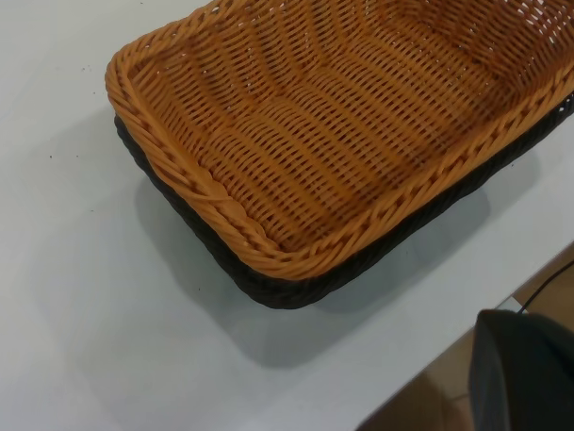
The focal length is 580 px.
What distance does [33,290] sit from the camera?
1.492 ft

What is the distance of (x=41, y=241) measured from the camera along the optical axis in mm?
474

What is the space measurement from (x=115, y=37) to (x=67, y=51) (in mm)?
48

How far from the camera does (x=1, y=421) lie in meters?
0.404

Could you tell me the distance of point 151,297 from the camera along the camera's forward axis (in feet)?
1.488

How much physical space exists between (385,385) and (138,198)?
251 mm

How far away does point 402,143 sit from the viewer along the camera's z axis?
1.437 feet

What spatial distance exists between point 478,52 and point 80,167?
34.5 cm

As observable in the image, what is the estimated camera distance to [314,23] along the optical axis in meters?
0.453

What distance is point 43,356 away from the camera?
0.428 meters

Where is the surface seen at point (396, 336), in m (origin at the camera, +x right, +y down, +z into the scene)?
(0.080, 0.089, 0.423)

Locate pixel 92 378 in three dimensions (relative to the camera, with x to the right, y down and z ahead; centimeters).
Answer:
(-14.0, 11.8, 42.1)

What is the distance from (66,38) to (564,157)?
48.0 cm

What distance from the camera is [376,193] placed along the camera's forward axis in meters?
0.417

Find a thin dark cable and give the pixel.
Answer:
(560, 272)
